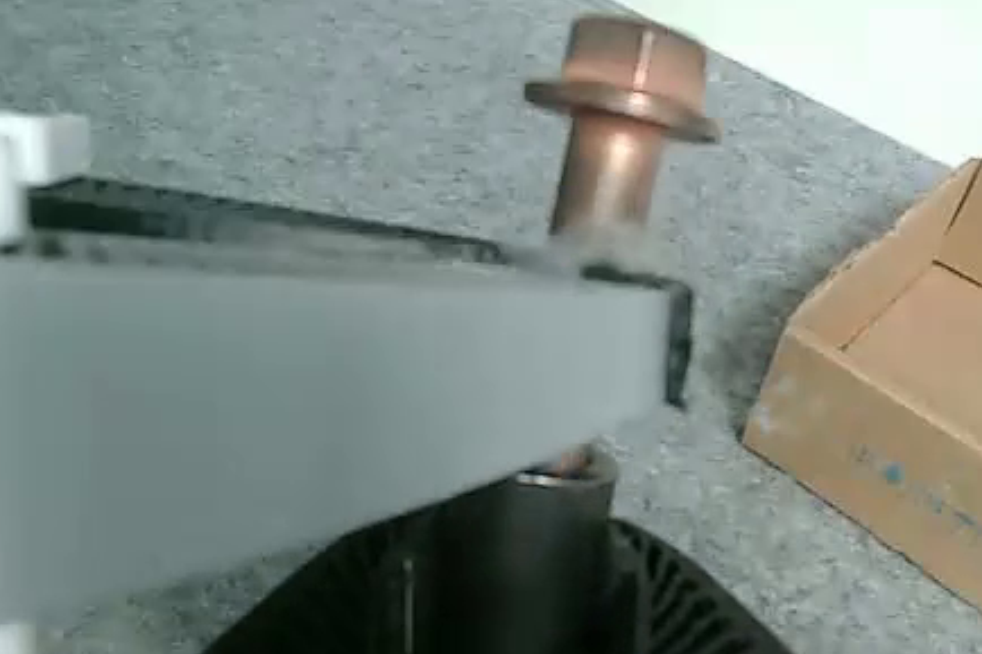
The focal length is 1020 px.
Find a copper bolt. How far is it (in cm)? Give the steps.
Location: (630, 87)
Edge pixels: (606, 15), (638, 224)
Span in the image = √((638 - 606)² + (224 - 15)²) = 211 px
True span ≈ 2.1 cm
Distance = focal length · true span / span in the image = 1020 · 2.1 / 211 = 10.2 cm
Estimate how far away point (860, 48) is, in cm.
48.3
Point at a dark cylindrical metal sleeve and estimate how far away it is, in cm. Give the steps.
Location: (514, 555)
Edge pixels: (417, 603), (590, 621)
Span in the image = √((590 - 417)² + (621 - 603)²) = 174 px
True span ≈ 2.0 cm
Distance = focal length · true span / span in the image = 1020 · 2.0 / 174 = 11.7 cm
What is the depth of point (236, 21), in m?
0.477
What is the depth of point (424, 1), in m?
0.522
